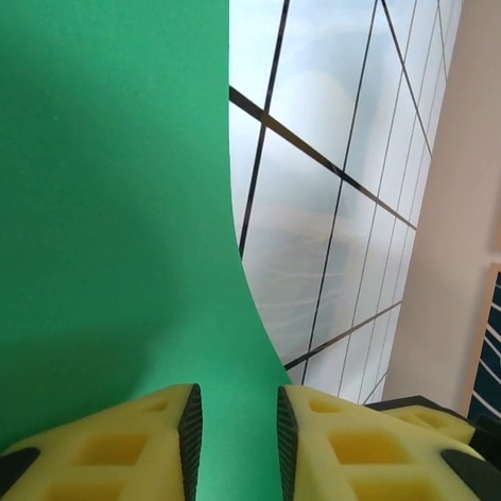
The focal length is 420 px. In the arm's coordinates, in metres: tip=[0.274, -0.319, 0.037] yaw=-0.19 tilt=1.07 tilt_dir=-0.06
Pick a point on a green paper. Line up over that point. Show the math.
Green paper: at (71, 279)
Spot straight below the gripper: (158, 372)
Error right in the picture ~ -0.019 m
Error up in the picture ~ 0.032 m
Picture right, in the arm's axes = (cos(yaw), sin(yaw)) = (cos(-0.19), sin(-0.19)) = (0.982, -0.189)
Picture up, in the arm's axes = (-sin(yaw), cos(yaw)) = (0.189, 0.982)
Move = error right * picture right + error up * picture up = -0.019 * (0.982, -0.189) + 0.032 * (0.189, 0.982) = (-0.013, 0.035) m
Target = tip + move = (0.274, -0.319) + (-0.013, 0.035) = (0.261, -0.284) m
Distance to move = sqrt((-0.013)**2 + 0.035**2) = 0.037 m
Lined up before moving (within 0.02 m)? 0.037 >= 0.02, so no
